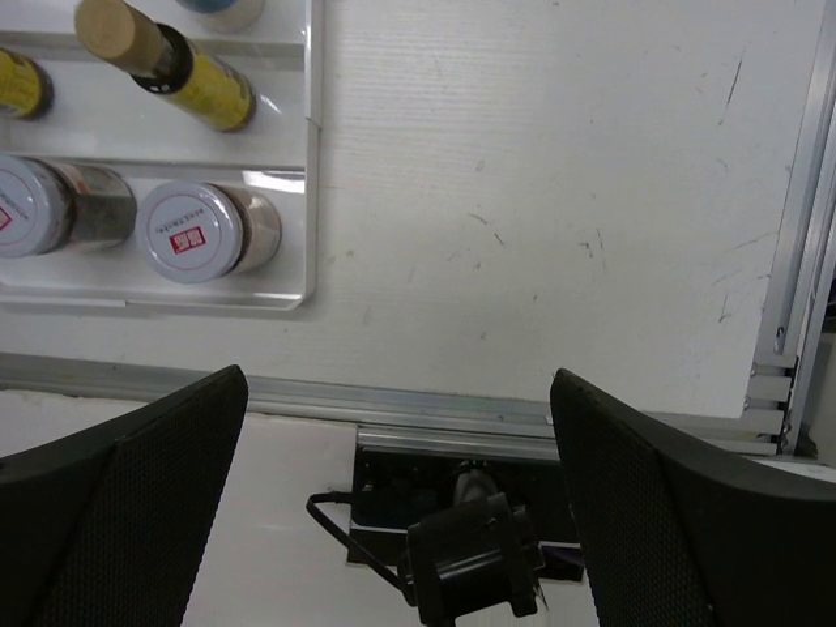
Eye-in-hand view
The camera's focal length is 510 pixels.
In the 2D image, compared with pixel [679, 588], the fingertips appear higher.
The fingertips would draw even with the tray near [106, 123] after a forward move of 27.2 centimetres.
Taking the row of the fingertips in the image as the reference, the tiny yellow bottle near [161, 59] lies above it.
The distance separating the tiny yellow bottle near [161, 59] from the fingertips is 22.1 centimetres.
